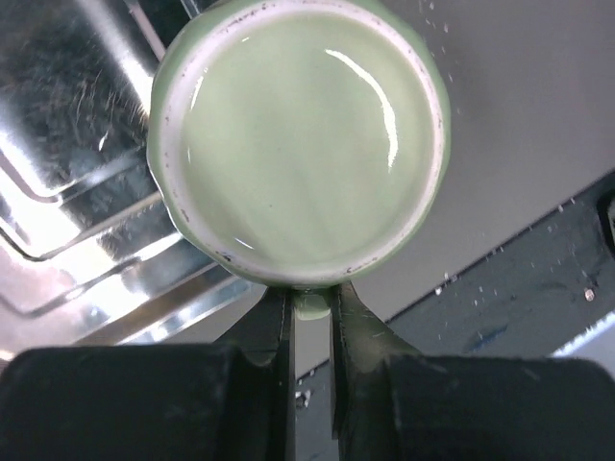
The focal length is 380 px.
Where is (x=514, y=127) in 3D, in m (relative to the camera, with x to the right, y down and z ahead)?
(0.123, -0.063, 0.226)

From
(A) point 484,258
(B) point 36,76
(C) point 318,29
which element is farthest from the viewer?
(A) point 484,258

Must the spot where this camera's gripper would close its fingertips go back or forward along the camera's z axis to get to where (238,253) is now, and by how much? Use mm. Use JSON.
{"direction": "back", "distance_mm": 47}

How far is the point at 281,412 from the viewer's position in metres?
0.073

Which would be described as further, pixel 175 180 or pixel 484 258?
pixel 484 258

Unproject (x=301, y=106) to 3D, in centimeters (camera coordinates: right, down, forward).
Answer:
(-0.3, -3.1, 9.3)

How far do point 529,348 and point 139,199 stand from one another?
0.290 metres

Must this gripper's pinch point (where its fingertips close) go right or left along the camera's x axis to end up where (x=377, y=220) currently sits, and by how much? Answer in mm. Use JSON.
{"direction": "right", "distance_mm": 17}

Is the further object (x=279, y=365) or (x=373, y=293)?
(x=373, y=293)

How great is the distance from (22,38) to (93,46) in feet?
0.085

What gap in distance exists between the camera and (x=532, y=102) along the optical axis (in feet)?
0.733

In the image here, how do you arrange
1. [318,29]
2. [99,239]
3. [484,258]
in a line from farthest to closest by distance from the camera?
1. [484,258]
2. [99,239]
3. [318,29]

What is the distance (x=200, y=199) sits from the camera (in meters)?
0.096

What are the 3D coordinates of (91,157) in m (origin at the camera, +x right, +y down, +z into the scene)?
(-0.103, -0.034, 0.173)

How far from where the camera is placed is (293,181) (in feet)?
0.323

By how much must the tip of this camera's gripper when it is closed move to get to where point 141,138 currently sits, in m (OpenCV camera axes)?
(-0.081, -0.063, 0.027)

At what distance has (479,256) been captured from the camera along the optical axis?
251 mm

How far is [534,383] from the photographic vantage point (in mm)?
32

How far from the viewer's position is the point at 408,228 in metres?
0.107

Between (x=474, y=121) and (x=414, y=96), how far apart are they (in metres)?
0.141

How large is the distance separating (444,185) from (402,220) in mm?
134

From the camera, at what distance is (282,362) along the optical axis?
7.6 centimetres

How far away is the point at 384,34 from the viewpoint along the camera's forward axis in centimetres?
9.2

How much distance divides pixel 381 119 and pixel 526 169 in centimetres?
18.4

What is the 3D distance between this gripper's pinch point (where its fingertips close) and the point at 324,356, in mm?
114

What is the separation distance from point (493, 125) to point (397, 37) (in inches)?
6.13
